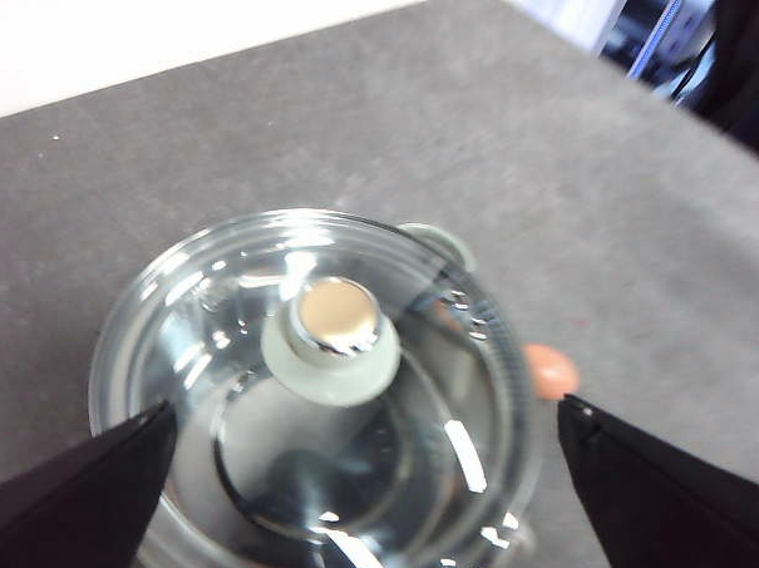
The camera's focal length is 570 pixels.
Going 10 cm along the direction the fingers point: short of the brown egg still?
yes
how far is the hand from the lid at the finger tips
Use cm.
14.1 cm
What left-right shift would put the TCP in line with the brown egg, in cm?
15.2 cm right
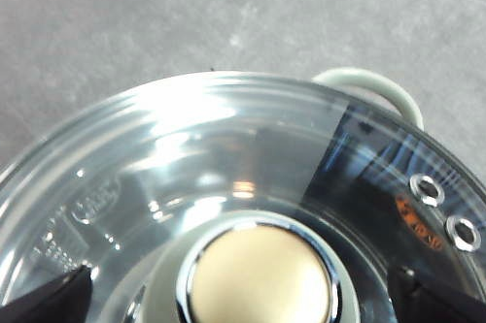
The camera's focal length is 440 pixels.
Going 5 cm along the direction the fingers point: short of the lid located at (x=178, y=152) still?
yes
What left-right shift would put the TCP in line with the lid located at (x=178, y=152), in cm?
3.2 cm left
